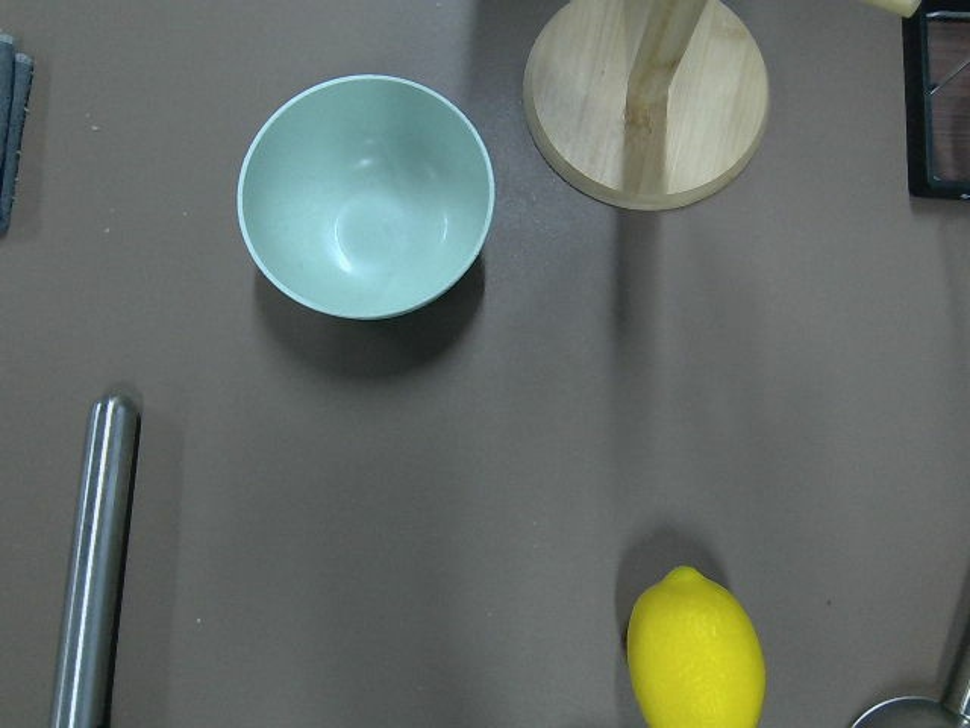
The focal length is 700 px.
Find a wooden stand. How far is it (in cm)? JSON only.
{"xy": [647, 90], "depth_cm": 40.8}
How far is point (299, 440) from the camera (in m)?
0.40
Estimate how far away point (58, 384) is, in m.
0.41
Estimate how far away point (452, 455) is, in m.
0.40
